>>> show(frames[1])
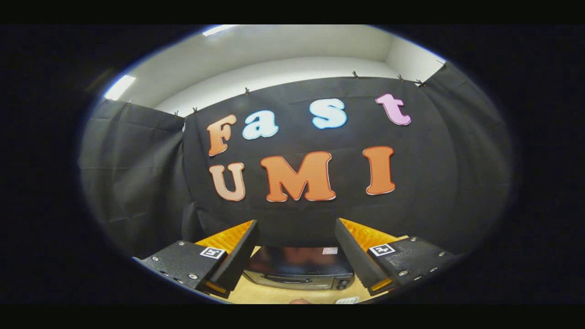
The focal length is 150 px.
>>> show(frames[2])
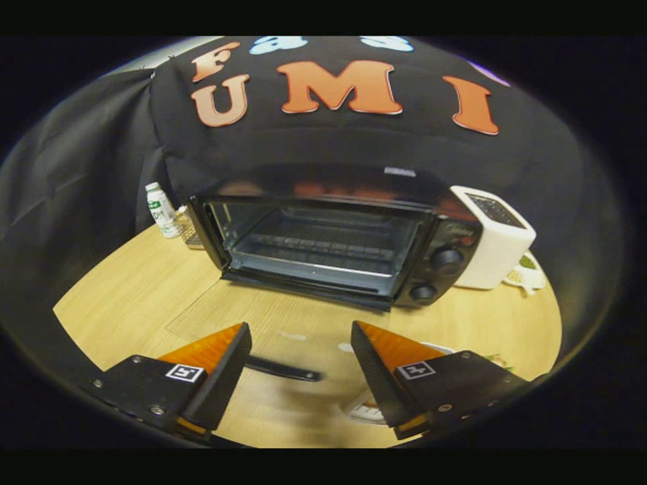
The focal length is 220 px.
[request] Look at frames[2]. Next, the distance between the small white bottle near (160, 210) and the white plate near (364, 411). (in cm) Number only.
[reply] 66.8
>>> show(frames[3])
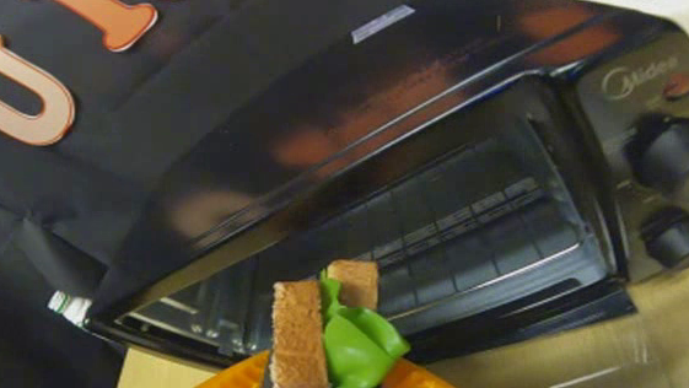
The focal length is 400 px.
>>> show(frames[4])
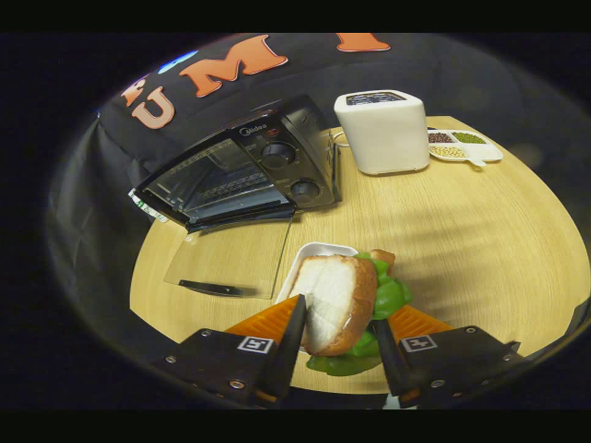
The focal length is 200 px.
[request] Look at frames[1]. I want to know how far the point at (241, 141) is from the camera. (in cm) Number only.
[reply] 83.5
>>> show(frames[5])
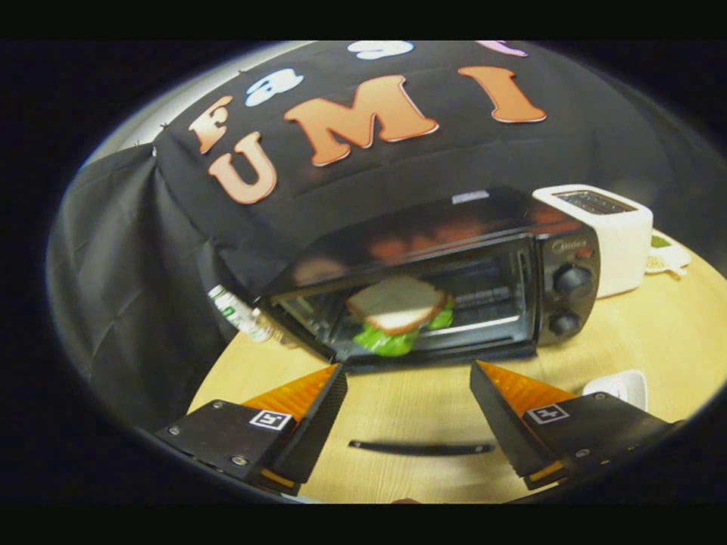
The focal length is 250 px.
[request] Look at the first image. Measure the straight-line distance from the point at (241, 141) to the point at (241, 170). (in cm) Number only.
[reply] 19.7
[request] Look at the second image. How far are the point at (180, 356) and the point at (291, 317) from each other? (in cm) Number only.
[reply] 23.9
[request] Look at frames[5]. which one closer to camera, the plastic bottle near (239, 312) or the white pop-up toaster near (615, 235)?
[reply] white pop-up toaster
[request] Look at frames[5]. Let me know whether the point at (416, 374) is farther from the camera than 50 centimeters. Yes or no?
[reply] No
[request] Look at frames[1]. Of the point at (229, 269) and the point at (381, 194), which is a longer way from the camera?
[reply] point at (381, 194)
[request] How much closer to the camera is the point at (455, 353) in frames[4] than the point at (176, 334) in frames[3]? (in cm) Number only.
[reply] 21.8
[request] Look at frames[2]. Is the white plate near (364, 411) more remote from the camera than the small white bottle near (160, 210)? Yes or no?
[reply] No
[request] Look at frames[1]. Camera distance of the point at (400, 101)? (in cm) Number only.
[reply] 63.7
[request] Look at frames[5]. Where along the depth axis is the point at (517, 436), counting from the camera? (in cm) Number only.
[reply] 5.7
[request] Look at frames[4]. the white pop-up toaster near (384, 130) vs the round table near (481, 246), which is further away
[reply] white pop-up toaster
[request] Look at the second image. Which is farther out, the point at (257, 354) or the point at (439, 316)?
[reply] point at (439, 316)
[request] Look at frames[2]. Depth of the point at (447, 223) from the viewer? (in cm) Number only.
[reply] 19.0
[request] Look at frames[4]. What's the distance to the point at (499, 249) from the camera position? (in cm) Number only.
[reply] 15.1
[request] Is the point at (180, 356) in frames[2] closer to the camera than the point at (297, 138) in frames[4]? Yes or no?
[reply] Yes
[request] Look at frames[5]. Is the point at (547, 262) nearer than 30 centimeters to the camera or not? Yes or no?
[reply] Yes
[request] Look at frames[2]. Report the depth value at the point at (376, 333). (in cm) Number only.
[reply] 12.1
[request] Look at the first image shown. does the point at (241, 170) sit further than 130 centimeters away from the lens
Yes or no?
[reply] No
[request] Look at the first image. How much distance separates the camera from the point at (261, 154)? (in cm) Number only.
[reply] 80.5
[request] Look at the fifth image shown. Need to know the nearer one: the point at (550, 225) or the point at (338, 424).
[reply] point at (550, 225)
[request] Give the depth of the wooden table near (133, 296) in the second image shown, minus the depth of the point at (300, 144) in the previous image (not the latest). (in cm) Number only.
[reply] 13.6
